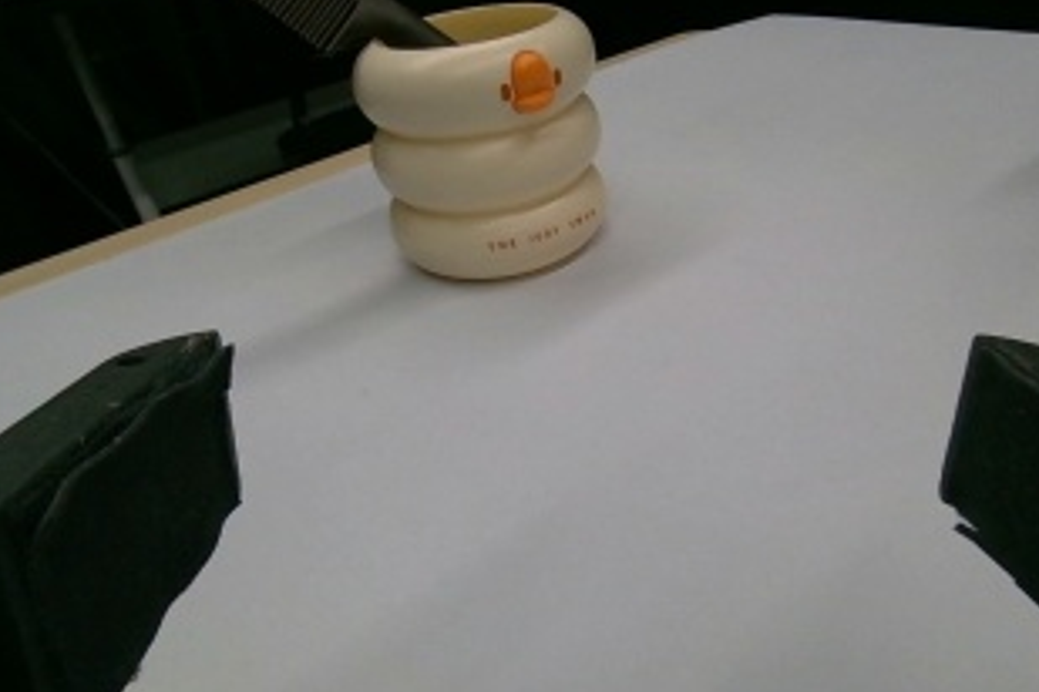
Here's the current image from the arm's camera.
the cup at (475, 105) breadth: 4 inches
the cup at (475, 105) distance to camera: 11 inches
